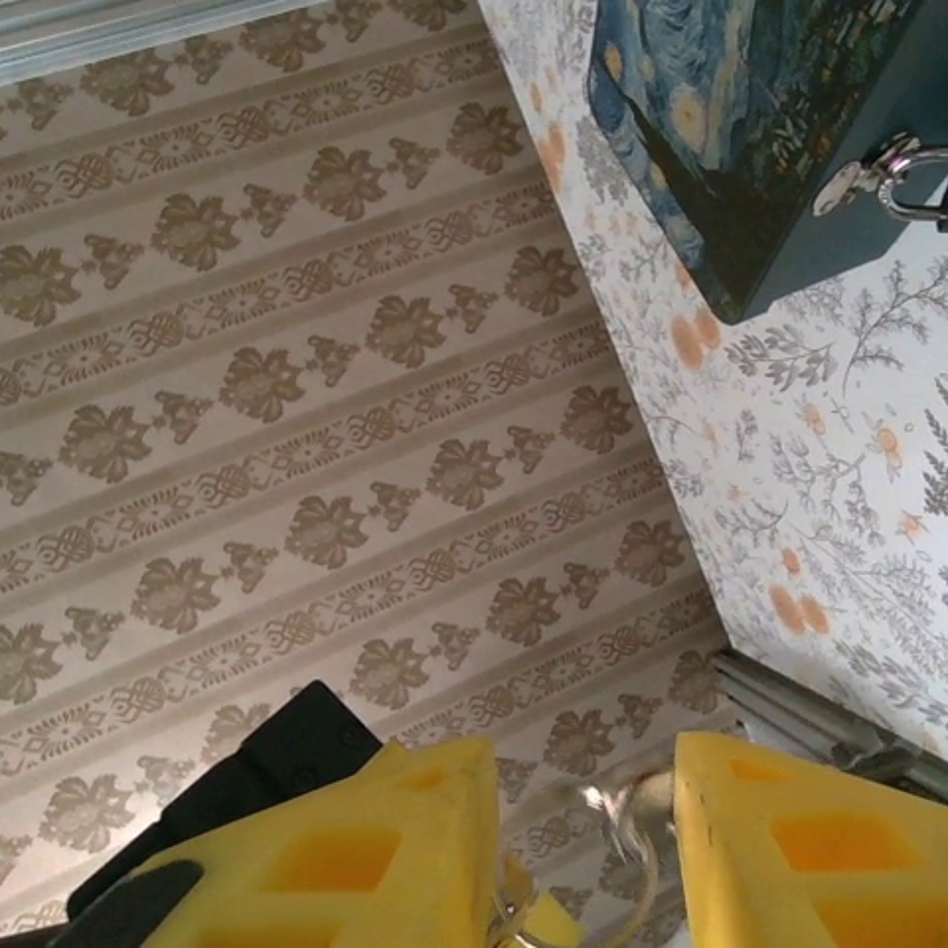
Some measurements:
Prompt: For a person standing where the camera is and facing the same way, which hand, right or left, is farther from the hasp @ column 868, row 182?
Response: left

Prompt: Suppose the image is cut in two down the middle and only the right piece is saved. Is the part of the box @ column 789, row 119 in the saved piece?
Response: yes

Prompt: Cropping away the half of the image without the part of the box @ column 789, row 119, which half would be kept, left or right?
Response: right

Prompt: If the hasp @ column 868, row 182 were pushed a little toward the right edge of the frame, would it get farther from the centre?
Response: yes

